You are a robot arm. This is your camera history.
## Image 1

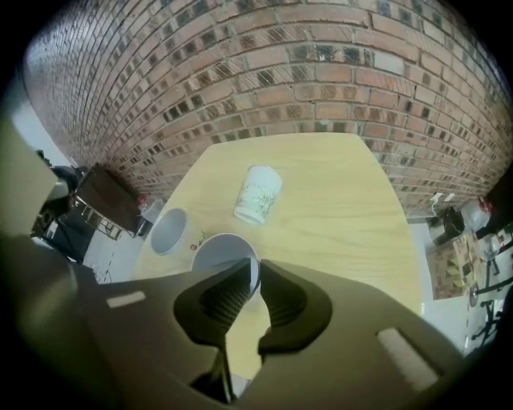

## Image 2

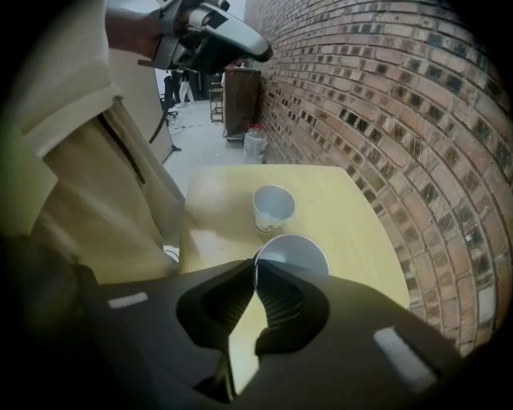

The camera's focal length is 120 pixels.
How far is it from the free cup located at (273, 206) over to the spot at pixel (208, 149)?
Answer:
1754 mm
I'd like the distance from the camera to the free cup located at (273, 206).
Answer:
243 mm
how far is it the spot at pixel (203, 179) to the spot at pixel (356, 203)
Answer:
508 mm
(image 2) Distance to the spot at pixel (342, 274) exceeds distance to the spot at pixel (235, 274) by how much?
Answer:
135 mm
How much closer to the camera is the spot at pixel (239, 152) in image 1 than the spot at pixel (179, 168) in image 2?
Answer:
975 mm
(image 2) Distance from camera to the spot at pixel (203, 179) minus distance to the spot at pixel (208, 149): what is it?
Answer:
-1318 mm
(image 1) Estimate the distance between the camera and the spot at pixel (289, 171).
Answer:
287 mm
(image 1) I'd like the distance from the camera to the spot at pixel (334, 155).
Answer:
284 mm
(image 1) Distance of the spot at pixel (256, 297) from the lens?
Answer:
149 mm
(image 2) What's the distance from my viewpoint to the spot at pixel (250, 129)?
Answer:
1268 mm
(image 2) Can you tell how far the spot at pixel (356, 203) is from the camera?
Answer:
352 mm
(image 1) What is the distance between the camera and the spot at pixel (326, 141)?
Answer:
331 mm
